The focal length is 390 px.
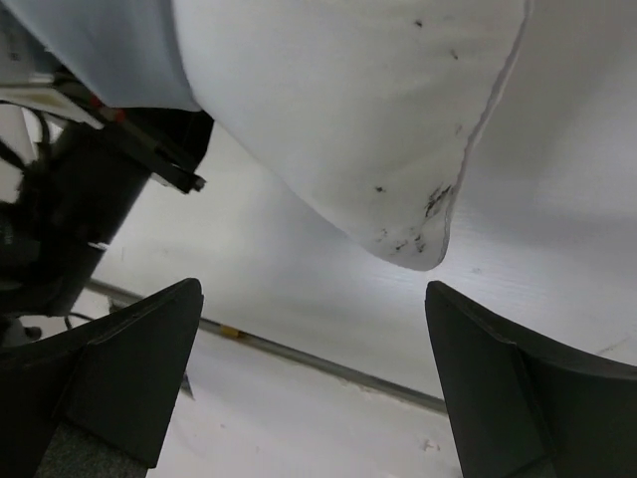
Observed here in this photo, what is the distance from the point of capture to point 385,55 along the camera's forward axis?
117mm

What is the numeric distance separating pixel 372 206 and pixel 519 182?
13.6cm

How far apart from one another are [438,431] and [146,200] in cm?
43.7

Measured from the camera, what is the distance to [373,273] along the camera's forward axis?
0.33m

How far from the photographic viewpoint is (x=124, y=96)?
0.15 m

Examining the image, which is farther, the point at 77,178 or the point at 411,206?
the point at 77,178

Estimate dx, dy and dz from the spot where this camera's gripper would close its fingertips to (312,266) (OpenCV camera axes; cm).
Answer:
(-0.9, 0.9, 21.7)

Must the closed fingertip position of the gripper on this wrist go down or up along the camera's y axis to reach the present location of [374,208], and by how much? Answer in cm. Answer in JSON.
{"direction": "up", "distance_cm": 3.0}

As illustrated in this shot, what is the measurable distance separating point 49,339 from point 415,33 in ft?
0.40

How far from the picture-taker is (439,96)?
12.5cm

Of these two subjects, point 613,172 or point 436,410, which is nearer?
point 613,172

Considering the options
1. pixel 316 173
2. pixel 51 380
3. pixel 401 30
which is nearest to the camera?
pixel 51 380

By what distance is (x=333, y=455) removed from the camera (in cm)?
41.6

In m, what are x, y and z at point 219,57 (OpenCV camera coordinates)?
(-0.036, -0.060, 0.131)

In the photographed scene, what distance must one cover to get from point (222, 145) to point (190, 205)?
0.322 feet

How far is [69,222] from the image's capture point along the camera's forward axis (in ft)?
0.72

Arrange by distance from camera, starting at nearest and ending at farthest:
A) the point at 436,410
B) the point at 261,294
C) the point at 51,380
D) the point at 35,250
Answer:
the point at 51,380
the point at 35,250
the point at 436,410
the point at 261,294

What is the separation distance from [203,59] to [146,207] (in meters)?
0.43

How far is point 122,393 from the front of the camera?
0.09 metres

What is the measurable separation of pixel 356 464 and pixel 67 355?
0.39 m

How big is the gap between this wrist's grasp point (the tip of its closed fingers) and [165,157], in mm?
146

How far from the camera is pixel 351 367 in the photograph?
37.1 cm

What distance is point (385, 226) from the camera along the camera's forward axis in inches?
6.36

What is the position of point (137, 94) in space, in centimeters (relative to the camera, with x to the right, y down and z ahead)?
(-7.6, -5.7, 15.5)

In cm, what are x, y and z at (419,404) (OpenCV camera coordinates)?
(7.8, 14.3, 32.9)

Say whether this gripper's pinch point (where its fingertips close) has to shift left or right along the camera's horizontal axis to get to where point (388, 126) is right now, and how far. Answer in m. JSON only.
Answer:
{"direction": "right", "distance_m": 0.026}

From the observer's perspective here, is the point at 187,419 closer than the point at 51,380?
No
